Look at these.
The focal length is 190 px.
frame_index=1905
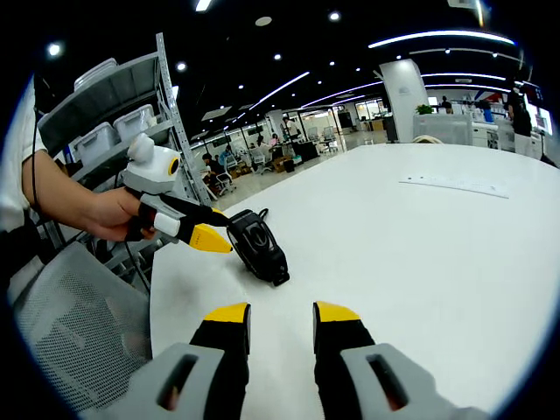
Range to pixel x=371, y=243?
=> 23.3 cm or so.
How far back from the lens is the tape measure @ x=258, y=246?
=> Approximately 22.2 cm.
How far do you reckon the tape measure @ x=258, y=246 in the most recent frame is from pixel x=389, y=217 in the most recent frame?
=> Looks like 21.6 cm.
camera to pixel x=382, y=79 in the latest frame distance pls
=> Around 345.3 cm.
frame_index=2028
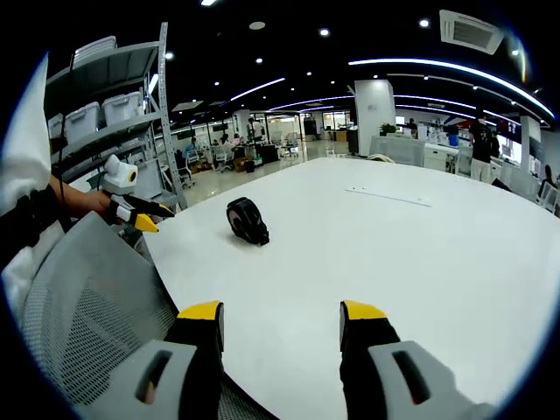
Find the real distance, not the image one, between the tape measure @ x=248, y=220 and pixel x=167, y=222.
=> Straight line: 38.1 cm.
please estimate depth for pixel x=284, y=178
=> 82.6 cm, roughly.
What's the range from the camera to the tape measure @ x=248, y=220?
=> The depth is 36.0 cm.
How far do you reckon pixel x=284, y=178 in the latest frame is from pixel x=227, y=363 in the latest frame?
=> ~75.7 cm
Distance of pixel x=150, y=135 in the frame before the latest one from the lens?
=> Looks like 73.0 cm.
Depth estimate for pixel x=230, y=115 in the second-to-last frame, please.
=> Close to 493.4 cm.
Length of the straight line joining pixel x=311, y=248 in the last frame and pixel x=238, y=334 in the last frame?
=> My estimate is 20.4 cm.
